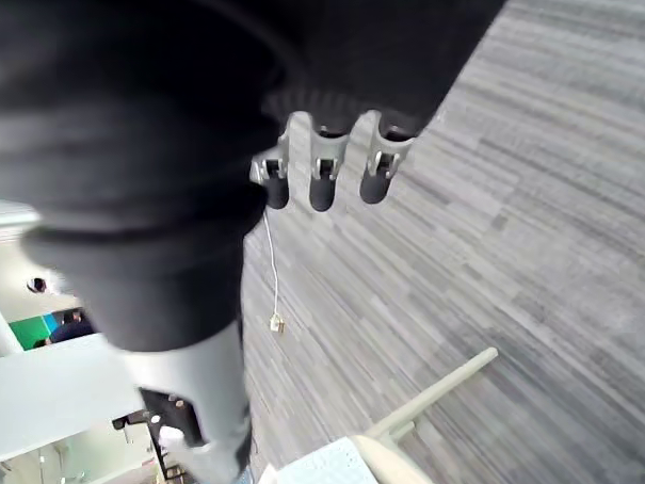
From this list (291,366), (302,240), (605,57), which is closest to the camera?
(605,57)

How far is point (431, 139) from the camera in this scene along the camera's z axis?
80.4cm

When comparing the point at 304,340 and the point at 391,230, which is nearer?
the point at 391,230

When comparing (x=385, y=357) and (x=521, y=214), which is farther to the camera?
(x=385, y=357)

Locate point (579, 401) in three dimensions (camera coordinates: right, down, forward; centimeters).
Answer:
(51.1, 31.7, 62.0)

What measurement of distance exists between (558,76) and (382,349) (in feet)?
2.930

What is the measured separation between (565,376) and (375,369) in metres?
0.658

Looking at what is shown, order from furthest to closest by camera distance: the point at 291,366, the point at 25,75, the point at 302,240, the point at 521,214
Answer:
the point at 291,366, the point at 302,240, the point at 521,214, the point at 25,75

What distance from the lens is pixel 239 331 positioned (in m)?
0.082

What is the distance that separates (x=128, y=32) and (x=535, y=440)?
961 millimetres

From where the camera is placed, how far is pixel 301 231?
1472mm

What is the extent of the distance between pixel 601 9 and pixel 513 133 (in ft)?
0.709

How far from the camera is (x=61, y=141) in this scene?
0.132ft

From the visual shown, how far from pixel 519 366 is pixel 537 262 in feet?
0.801

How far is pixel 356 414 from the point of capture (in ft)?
4.519

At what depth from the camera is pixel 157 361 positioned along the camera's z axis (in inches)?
2.47

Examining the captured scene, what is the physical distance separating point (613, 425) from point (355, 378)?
0.886 meters

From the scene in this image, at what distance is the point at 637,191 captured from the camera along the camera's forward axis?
0.515 m

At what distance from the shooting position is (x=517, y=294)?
27.25 inches

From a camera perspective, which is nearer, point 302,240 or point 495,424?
point 495,424

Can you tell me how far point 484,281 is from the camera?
29.52 inches

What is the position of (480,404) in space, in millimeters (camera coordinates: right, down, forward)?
(409, 422, 812)

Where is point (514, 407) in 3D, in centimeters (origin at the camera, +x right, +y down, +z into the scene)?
(45.0, 38.9, 73.3)
